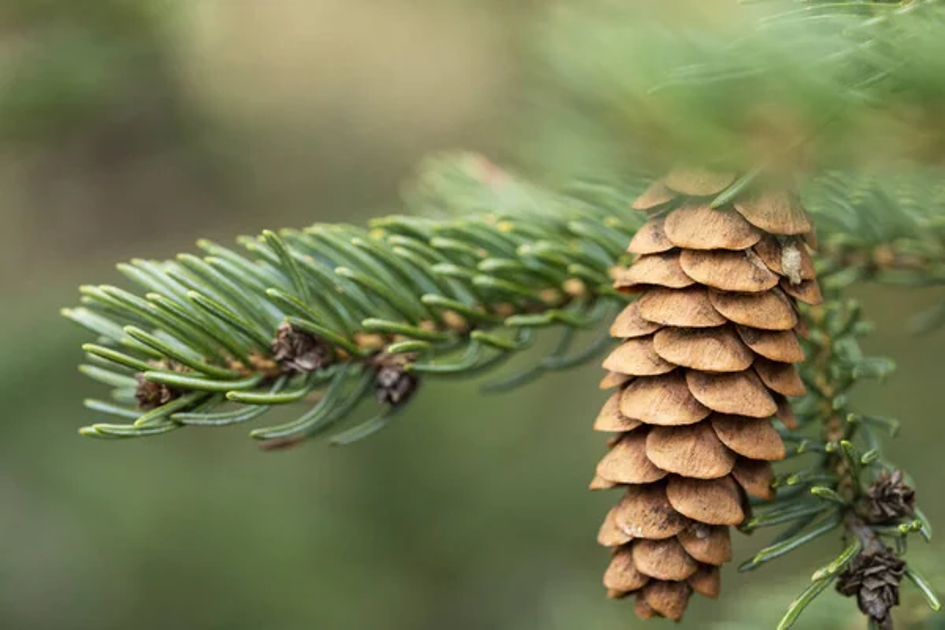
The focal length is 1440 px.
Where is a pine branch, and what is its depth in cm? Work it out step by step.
Pixel: (342, 317)
Opposite edges: (82, 369), (611, 265)
Span in pixels = sqrt((611 - 82)**2 + (369 - 265)**2) = 539 px
Actual span ~ 6.3 cm
Depth = focal length * actual span / span in pixels = 1440 * 6.3 / 539 = 16.8 cm
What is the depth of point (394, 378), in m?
0.169
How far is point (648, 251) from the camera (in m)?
0.150
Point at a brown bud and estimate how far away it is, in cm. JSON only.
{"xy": [300, 350], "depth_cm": 16.3}
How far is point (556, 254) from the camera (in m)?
0.175
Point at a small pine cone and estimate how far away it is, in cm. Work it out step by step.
Pixel: (698, 381)
Opposite edges: (657, 615), (733, 177)
Span in pixels = sqrt((733 - 657)**2 + (615 - 177)**2) = 445 px
Actual span ~ 4.6 cm
Depth = focal length * actual span / span in pixels = 1440 * 4.6 / 445 = 14.9 cm
